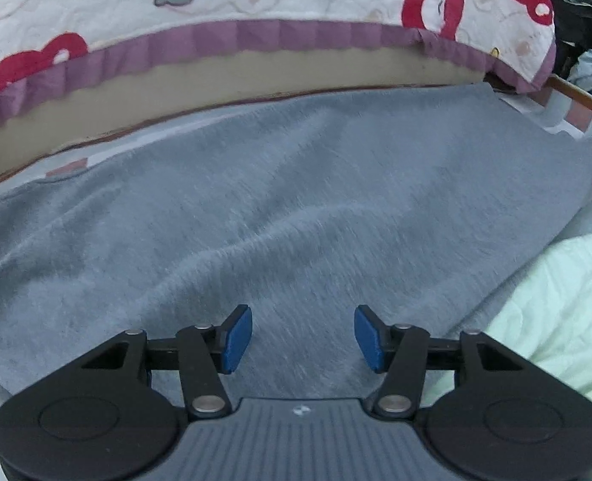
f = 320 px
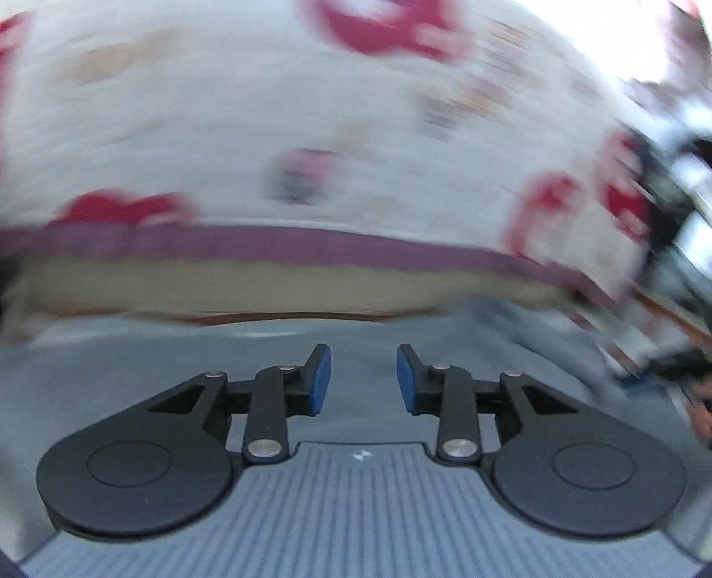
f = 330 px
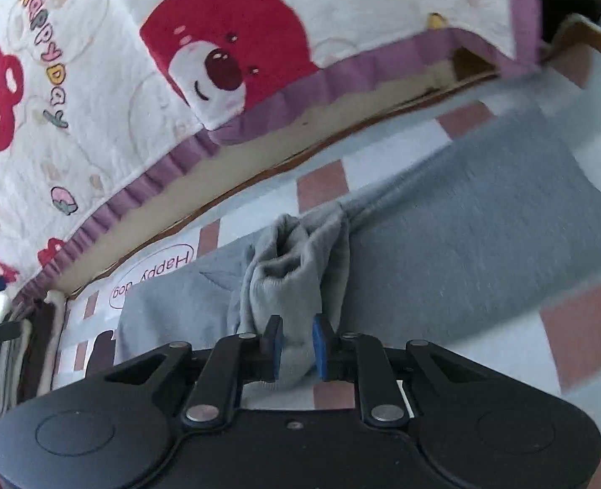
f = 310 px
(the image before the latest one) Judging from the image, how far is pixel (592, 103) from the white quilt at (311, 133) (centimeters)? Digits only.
53.5
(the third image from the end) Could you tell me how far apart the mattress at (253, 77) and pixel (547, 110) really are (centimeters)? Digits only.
73.3
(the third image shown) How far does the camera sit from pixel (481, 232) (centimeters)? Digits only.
24.1
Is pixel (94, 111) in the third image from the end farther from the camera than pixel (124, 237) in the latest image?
no
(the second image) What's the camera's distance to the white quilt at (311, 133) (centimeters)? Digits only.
34.6
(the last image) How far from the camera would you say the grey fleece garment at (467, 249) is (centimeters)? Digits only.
24.4
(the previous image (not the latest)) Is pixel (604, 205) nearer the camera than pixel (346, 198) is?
no
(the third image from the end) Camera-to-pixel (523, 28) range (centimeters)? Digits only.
46.3
